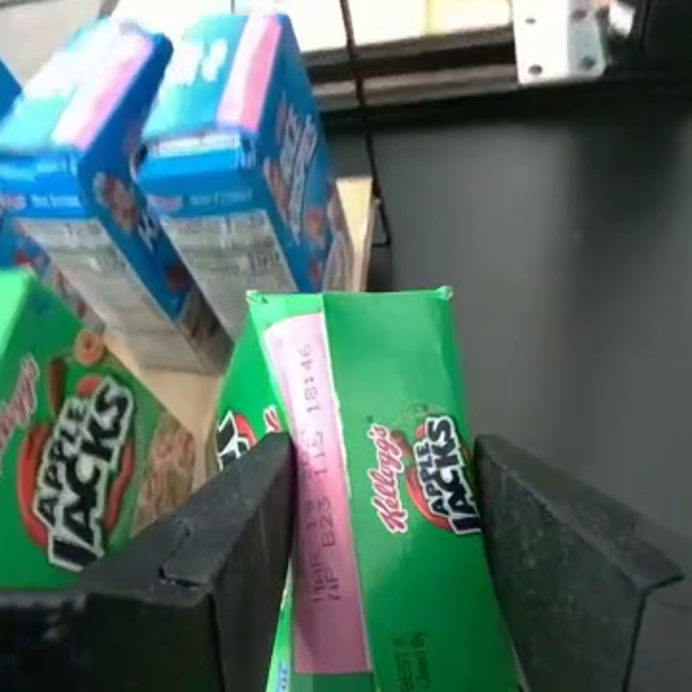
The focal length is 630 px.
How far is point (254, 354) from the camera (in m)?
0.11
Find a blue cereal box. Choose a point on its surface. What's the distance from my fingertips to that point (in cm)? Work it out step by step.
Where the fingertips would meet: pixel (386, 461), depth ≈ 11.0 cm
Blue cereal box: pixel (64, 143), depth ≈ 18.5 cm
Forward = object depth − fingertip depth = 18.5 − 11.0 = 7.5 cm
Right of the fingertips ≈ -8.9 cm
Down from the fingertips ≈ -8.2 cm
Distance = √(forward² + right² + down²) = √(7.5² + (-8.9)² + (-8.2)²) = 14.2 cm
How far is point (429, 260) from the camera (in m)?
0.35
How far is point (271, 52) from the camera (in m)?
0.19
